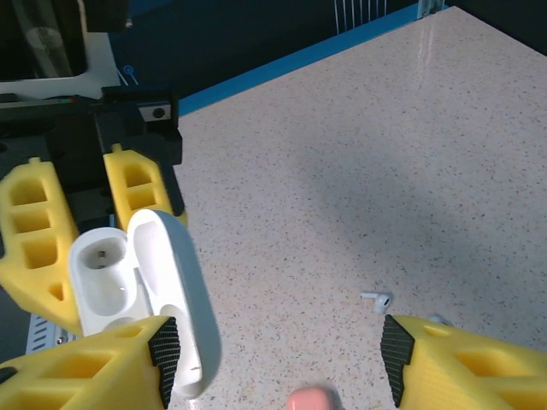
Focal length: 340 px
Q: How far do I need to slide sideways to line up with the white charging case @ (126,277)? Report lengths in mm. Return JSON. Count right as positive.
A: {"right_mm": -52}
Q: How far do I need to slide sideways to line up with the earbud @ (382,299)? Report lengths in mm. Return JSON. Count right as positive.
A: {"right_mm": 114}
Q: Moving forward 9.1 mm along where it's aimed, does the hand stay short of the white charging case? Return JSON.
A: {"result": true}
